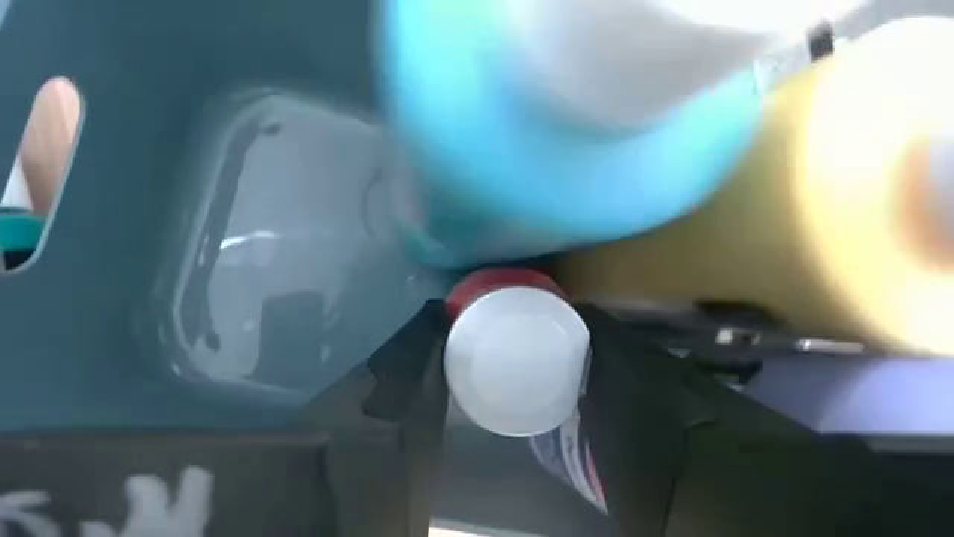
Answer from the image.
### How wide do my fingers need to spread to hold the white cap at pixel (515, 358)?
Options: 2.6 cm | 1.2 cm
2.6 cm

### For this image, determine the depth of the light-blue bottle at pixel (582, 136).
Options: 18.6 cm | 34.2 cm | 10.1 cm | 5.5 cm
5.5 cm

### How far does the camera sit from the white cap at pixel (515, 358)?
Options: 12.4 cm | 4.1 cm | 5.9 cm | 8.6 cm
8.6 cm

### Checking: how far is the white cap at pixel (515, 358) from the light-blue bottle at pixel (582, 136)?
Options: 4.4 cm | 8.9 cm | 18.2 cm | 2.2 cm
4.4 cm

